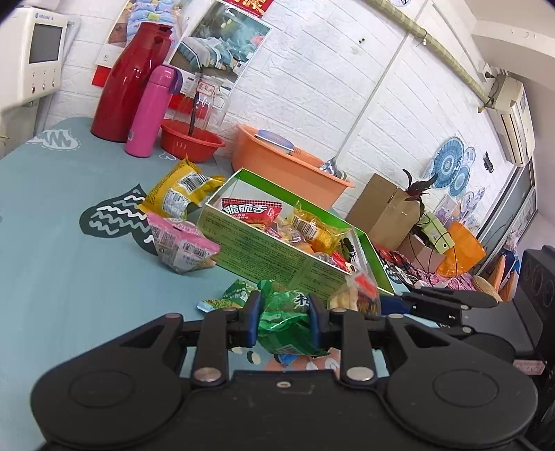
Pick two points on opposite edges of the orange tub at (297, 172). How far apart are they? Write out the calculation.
True span: about 29.6 cm
Edges: (235, 145), (342, 192)
Apparent span = sqrt((342 - 235)^2 + (192 - 145)^2) = 117 px
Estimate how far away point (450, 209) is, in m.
1.384
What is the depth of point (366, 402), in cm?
5.0
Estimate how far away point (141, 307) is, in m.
0.204
